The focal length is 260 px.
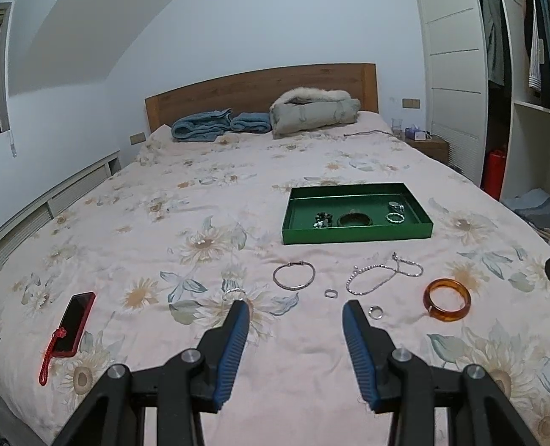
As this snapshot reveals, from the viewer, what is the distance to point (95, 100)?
168.9cm

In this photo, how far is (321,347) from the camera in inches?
11.48

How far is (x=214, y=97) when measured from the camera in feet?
6.01

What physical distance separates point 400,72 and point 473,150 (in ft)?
2.90

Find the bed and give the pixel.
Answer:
(308, 376)

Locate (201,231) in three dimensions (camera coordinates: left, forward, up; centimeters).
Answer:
(17.4, 59.6, -2.0)

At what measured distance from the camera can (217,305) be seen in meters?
0.38

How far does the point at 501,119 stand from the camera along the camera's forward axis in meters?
1.07

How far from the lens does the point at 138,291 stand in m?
0.42

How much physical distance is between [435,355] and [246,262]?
1.136 ft

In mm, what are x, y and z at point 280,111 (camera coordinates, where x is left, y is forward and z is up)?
(-27, 1488, 680)

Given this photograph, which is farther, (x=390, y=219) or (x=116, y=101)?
(x=116, y=101)

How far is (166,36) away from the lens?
1.61m

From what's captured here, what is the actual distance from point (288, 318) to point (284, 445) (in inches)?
7.03

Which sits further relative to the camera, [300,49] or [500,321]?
[300,49]

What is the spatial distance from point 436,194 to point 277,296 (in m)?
0.52

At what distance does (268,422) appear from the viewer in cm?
21.3
